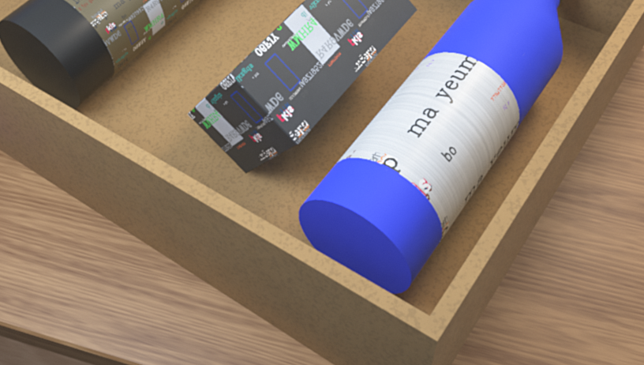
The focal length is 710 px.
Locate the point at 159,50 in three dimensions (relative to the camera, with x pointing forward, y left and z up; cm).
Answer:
(64.7, 14.8, 12.0)

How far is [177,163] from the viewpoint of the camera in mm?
569

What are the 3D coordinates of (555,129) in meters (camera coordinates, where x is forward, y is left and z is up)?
(0.426, -0.139, 0.031)

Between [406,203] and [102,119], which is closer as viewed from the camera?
[406,203]

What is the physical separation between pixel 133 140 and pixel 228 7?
17.5cm

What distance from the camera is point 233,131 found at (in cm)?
52.3

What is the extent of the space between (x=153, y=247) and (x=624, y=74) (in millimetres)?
409

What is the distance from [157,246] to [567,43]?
39.7cm

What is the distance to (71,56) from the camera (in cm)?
55.1

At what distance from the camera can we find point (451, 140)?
468 millimetres

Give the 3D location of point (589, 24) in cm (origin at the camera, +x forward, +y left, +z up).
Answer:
(64.2, -24.1, 14.2)

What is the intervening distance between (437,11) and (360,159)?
0.265 m

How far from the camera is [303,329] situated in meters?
0.456

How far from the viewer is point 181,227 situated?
45.6 centimetres

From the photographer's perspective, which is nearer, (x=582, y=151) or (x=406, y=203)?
(x=406, y=203)

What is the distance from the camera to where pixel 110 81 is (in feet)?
2.053

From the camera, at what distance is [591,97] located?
1.469 ft

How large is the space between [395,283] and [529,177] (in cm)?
11.5

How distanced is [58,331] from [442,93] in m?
0.311

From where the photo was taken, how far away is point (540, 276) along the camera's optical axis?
503mm
